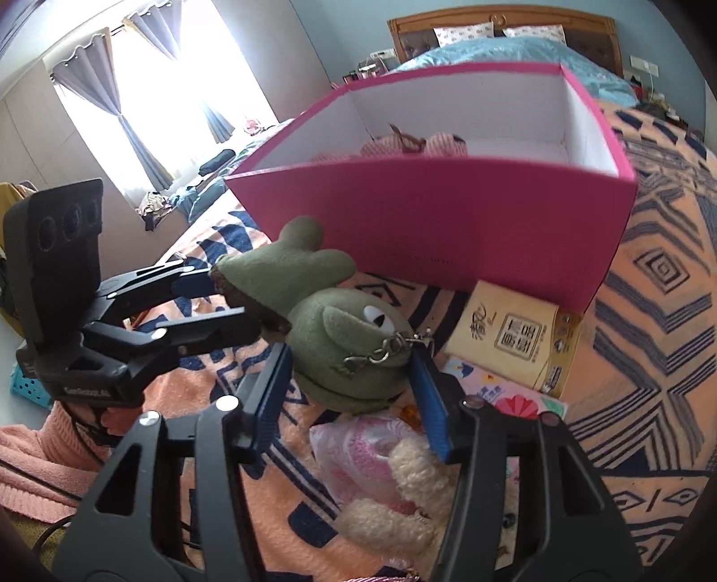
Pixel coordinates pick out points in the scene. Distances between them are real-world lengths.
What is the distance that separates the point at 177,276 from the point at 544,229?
218 mm

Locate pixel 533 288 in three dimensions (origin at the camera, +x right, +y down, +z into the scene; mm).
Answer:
(110, 4, 137)

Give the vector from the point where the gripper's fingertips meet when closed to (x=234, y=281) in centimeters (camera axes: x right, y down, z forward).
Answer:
(-6.4, -3.6, 1.5)

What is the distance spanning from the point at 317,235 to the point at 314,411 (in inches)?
4.51

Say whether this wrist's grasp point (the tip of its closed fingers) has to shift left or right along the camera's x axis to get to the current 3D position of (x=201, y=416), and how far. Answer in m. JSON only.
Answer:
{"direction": "left", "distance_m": 0.045}

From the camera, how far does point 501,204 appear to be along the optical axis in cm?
10.8

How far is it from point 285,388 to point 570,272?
0.150 meters

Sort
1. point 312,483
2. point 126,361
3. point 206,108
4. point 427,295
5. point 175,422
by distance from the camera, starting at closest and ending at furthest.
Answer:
point 175,422 < point 126,361 < point 312,483 < point 427,295 < point 206,108

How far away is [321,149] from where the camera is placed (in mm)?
312

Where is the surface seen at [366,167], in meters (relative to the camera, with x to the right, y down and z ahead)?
(0.010, -0.058, 0.133)

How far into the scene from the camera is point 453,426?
0.068 metres

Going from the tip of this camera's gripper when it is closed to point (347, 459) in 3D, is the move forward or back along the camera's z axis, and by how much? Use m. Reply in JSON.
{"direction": "back", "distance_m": 0.031}

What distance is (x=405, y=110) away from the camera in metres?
0.310

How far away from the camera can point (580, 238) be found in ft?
0.304

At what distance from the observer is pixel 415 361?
0.104 meters

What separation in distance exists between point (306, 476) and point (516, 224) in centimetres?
18.5

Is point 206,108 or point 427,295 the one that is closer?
point 427,295

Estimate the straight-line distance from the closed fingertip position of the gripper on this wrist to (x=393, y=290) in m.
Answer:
0.090

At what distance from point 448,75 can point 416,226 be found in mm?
238

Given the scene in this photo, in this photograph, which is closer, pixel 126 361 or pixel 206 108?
pixel 126 361

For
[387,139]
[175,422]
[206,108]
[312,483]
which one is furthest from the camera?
[206,108]

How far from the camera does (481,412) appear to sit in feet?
0.223

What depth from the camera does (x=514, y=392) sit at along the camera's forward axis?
108mm

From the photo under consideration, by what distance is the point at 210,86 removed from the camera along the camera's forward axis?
5.772 feet

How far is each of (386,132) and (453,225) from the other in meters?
0.290

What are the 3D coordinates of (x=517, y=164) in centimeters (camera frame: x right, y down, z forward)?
(6.8, -4.6, 8.8)
